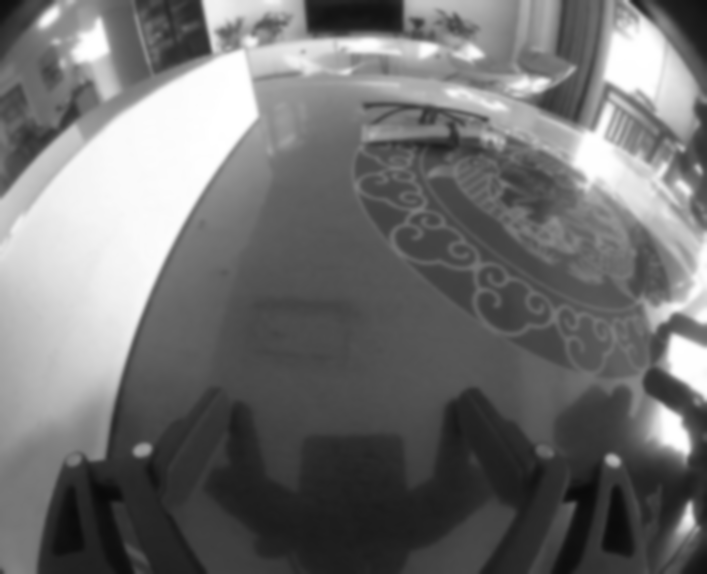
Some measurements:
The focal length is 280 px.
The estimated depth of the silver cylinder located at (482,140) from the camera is 222 millimetres.
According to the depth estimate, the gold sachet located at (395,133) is 233 millimetres from the camera.
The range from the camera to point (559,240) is 172 millimetres.
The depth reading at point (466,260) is 157 millimetres.
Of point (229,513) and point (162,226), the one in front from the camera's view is point (229,513).
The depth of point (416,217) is 177 millimetres.
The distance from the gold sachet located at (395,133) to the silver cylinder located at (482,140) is 83 millimetres.
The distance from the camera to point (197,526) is 76 millimetres.
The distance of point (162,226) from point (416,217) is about 166 millimetres.
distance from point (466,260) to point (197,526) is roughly 199 millimetres
